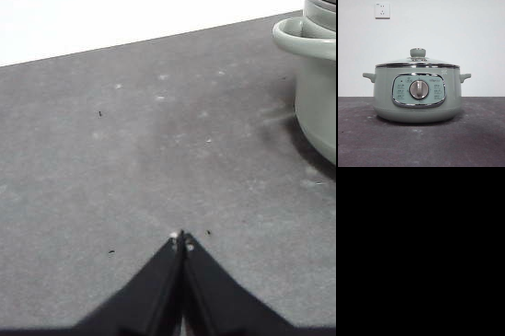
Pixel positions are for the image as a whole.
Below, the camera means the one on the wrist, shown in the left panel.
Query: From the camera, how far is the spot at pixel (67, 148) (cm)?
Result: It's 44.9 cm away.
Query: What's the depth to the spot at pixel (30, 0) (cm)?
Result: It's roughly 68.8 cm from the lens.
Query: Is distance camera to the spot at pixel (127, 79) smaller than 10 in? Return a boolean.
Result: False
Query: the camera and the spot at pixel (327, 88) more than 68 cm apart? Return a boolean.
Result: False
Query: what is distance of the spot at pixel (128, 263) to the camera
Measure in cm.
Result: Estimated at 29.6 cm.
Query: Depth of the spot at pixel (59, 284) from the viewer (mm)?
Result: Somewhere near 289 mm.
